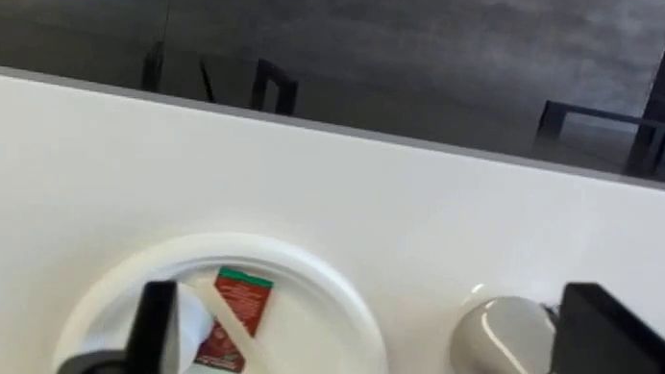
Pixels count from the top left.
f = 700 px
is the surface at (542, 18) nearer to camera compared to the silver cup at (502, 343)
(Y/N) N.
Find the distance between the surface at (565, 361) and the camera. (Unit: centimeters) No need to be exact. About 16 cm.
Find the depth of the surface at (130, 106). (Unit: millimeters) About 428 mm.
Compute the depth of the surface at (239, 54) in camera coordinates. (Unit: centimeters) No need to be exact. About 132 cm.
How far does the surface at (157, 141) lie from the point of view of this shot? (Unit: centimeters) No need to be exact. About 44 cm.
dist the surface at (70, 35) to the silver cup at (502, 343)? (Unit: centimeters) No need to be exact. About 103 cm.
